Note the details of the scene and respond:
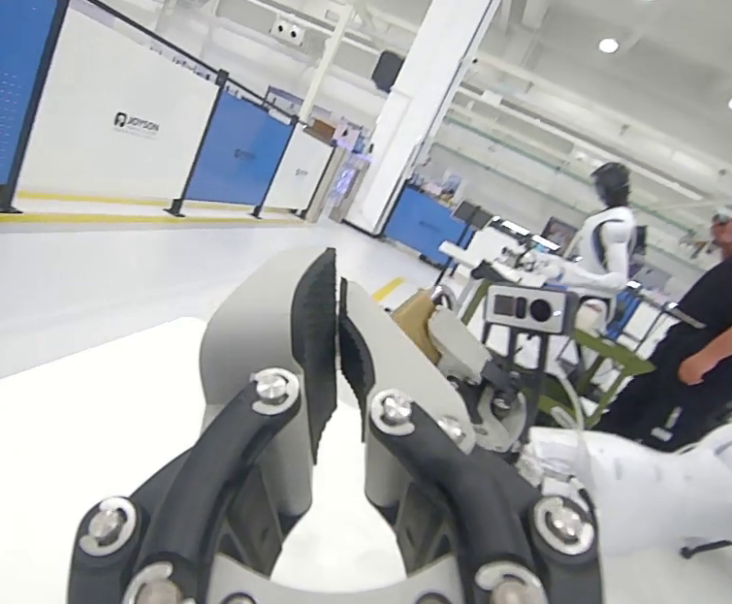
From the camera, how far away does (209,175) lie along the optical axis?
12.520 ft

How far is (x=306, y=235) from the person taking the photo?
4.955 meters

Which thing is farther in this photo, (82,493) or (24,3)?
(24,3)

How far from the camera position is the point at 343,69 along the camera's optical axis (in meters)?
6.955

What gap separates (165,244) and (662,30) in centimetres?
762.3

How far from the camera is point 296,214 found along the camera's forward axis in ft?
18.619

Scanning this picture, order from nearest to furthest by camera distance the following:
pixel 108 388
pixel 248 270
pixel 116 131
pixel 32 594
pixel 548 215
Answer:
pixel 32 594 < pixel 108 388 < pixel 116 131 < pixel 248 270 < pixel 548 215

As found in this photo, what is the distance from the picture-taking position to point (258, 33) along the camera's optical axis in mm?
6752

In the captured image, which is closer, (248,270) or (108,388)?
(108,388)

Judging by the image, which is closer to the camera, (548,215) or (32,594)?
(32,594)

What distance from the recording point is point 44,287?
176.3 centimetres

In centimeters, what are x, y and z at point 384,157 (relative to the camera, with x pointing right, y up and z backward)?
(24.7, 196.0, -625.0)

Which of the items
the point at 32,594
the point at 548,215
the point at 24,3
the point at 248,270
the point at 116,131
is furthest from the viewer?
the point at 548,215

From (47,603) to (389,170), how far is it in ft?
20.702

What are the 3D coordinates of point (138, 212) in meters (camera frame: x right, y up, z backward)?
(-1.538, 0.601, -3.045)

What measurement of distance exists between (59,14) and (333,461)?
8.081 ft

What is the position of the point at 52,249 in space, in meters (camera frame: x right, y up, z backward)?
(-1.446, 0.241, -2.056)

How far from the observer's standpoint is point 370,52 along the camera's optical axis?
272.92 inches

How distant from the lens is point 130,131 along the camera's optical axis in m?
2.780

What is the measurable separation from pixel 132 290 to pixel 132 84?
1.350 meters

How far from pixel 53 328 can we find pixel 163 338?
3.897ft

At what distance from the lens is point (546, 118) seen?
716.1cm

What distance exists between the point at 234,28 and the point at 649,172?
266.02 inches
